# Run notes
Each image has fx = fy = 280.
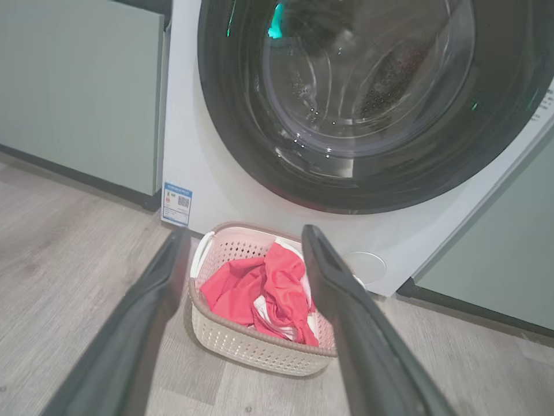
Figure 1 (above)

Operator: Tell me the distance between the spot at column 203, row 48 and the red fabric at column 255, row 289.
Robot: 0.429 meters
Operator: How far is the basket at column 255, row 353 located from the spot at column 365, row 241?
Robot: 0.334 meters
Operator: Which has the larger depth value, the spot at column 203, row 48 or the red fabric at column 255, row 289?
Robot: the red fabric at column 255, row 289
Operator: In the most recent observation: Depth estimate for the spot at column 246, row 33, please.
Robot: 0.427 meters
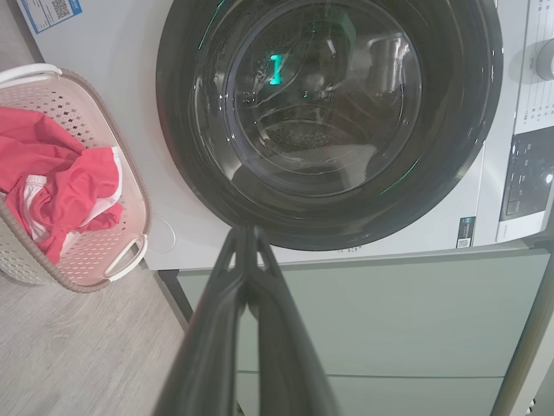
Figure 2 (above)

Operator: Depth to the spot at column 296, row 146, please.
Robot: 0.526 meters
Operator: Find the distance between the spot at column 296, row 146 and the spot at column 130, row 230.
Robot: 0.355 meters
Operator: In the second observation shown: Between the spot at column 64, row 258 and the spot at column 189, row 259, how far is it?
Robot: 0.260 meters
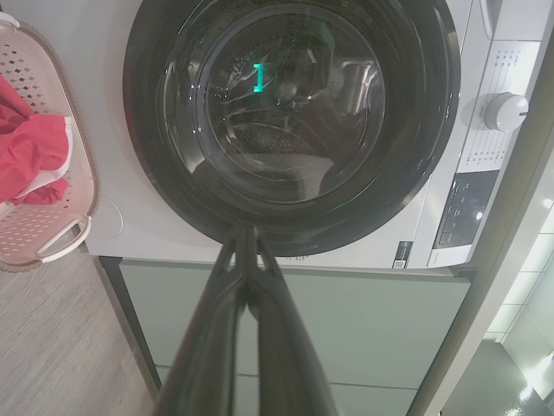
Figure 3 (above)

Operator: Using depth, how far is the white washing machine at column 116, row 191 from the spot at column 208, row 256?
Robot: 0.232 meters
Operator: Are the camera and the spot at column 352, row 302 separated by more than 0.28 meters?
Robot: yes
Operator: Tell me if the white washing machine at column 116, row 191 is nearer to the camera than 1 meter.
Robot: yes
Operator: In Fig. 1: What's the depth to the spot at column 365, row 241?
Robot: 0.634 meters
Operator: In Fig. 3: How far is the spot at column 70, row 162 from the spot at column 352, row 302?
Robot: 0.650 meters
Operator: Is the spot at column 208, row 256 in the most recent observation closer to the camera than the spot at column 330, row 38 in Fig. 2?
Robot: no
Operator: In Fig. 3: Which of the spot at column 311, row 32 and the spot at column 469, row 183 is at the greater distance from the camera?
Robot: the spot at column 469, row 183
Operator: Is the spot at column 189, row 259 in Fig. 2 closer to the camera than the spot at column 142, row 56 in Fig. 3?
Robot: no
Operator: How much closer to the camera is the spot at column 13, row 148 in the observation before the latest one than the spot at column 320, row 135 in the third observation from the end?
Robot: 0.163 meters
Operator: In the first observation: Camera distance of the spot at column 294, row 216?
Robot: 0.625 meters
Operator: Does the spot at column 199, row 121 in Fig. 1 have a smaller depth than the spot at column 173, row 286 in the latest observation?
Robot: yes
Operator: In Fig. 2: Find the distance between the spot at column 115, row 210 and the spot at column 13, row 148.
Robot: 0.186 meters
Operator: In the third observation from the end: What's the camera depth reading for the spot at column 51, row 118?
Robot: 0.599 meters
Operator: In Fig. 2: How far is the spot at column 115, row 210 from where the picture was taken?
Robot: 0.521 meters
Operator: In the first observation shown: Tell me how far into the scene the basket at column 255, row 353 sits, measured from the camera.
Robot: 0.456 meters
